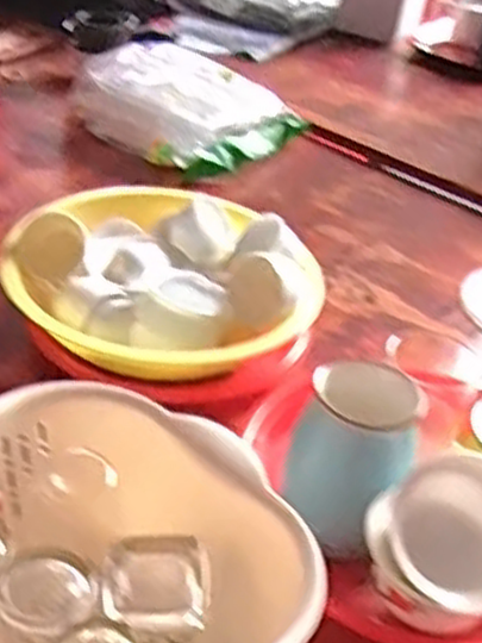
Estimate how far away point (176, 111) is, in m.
1.028
